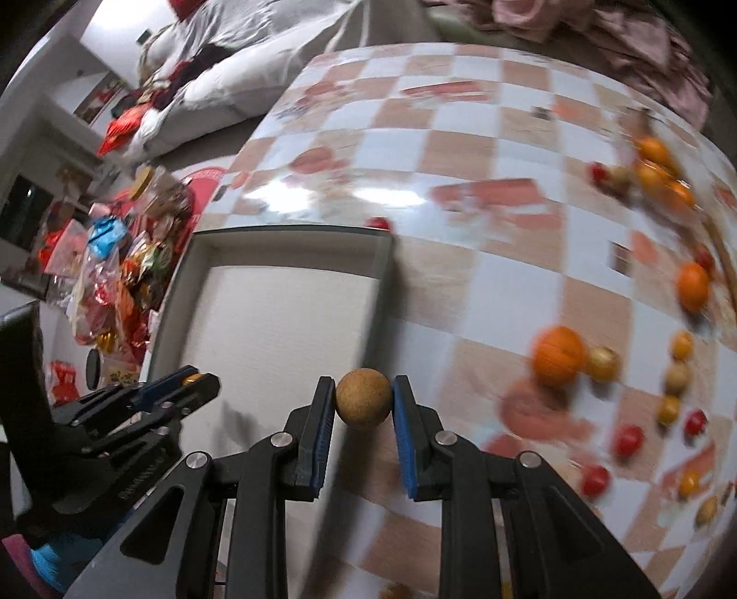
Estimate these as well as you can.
Question: Could you estimate how far the surface at [379, 540] is from the camera?
Answer: 15.3 cm

Question: Measure the straight-line distance from the surface at [244, 206] to the surface at [477, 196].
Answer: 23.9 cm

Question: For this image, determine the depth of the surface at [564, 182].
Answer: 17.4 cm

Question: The surface at [477, 196] vs the surface at [216, 250]: is the first one nearer the camera?
Answer: Yes

Question: The surface at [244, 206] and the surface at [215, 467]: which one is nearer to the camera?
Answer: The surface at [215, 467]

Question: Guess how far the surface at [293, 128] is from the lens.
Answer: 29.9 cm

